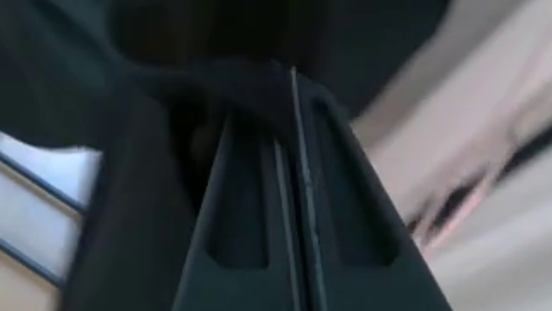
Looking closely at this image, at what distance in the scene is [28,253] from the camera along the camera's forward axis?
119.2cm

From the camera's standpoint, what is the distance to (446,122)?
0.813 metres

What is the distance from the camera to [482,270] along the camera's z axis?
106.1cm

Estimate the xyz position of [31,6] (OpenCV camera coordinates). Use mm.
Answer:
(-178, -109, 392)

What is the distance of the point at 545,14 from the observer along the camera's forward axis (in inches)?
24.98

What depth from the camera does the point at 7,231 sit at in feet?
3.925

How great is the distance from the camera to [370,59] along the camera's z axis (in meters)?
0.647

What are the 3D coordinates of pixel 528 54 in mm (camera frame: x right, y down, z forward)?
(304, -123, 684)

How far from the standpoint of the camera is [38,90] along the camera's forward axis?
0.494 metres

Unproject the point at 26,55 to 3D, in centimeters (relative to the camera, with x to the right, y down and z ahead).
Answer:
(-20.7, -8.3, 44.8)

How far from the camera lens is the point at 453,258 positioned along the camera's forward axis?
1.032 m

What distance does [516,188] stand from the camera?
0.854 metres
